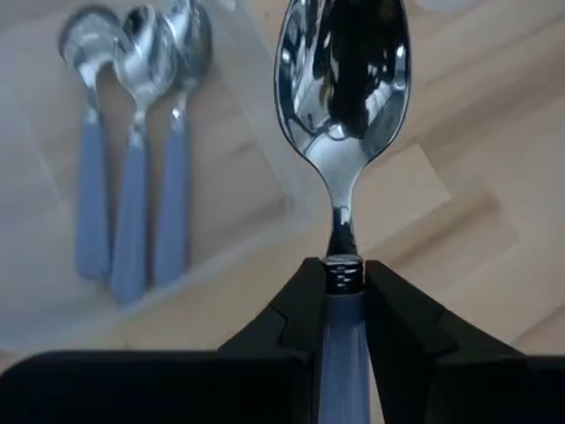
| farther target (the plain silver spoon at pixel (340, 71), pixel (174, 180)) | pixel (174, 180) |
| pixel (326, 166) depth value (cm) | 10.9 |
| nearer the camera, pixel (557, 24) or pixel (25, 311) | pixel (25, 311) |
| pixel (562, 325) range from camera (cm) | 22.2 |
